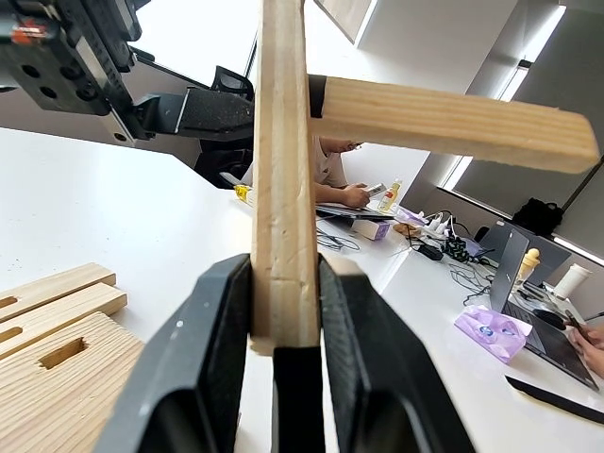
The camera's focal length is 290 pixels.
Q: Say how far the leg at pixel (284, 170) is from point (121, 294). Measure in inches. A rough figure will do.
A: About 12 in apart.
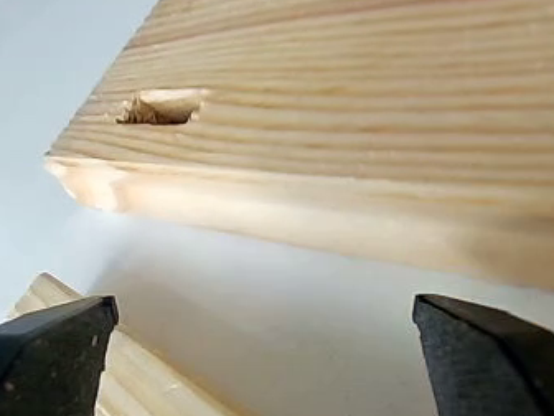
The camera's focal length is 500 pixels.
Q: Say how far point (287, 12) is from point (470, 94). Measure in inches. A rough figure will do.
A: About 3 in apart.
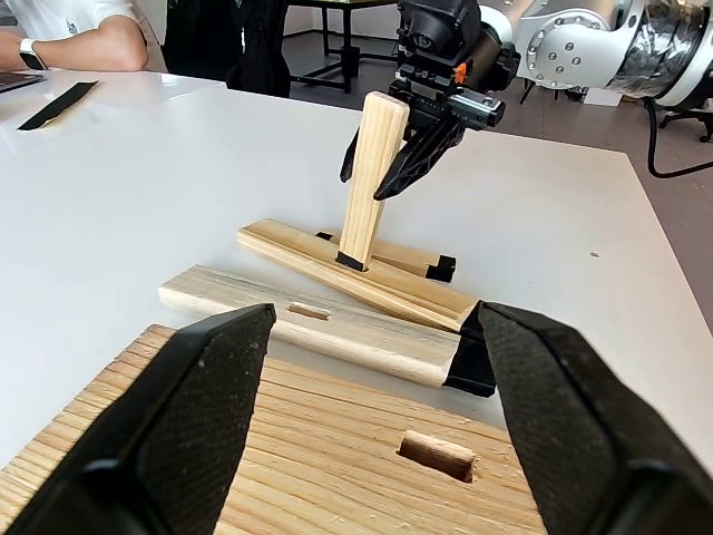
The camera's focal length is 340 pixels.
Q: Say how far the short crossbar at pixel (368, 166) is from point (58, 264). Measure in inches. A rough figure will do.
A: About 11 in apart.
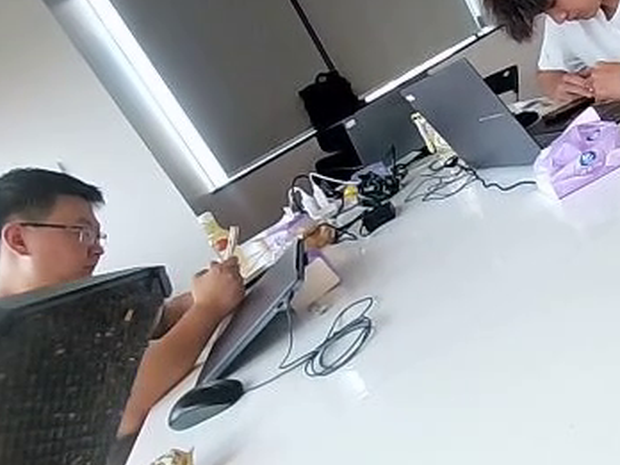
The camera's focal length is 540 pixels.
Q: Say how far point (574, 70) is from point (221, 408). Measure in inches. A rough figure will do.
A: About 42 in apart.
